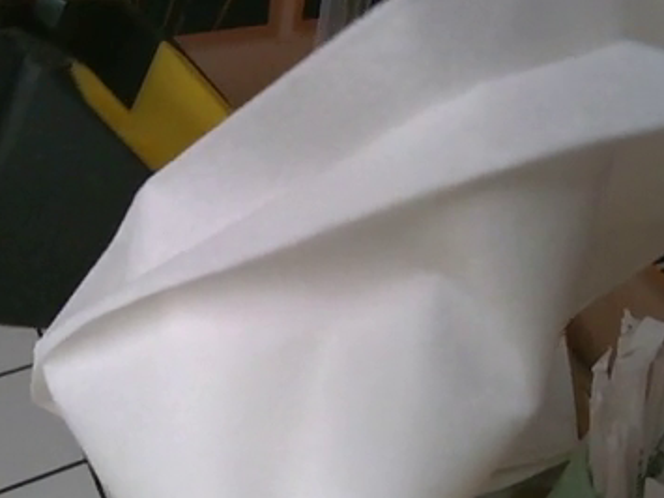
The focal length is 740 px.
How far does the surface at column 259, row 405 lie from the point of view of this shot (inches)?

2.5in

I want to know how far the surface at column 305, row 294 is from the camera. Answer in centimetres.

6.7cm

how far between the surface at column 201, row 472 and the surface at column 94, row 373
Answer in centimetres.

1.6cm

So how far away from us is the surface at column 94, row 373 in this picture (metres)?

0.071m

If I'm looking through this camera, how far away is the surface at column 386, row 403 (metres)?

0.062m

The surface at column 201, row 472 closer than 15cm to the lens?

yes

